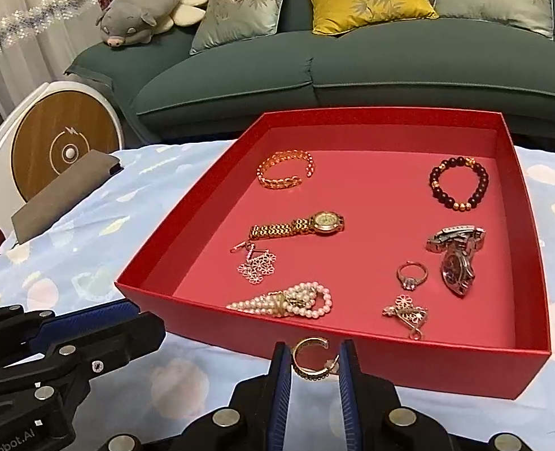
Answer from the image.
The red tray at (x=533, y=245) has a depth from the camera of 14 cm.
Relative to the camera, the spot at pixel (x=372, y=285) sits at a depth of 21 cm.
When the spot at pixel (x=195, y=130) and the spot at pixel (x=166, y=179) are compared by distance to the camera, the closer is the spot at pixel (x=166, y=179).
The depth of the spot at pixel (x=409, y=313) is 18 cm.
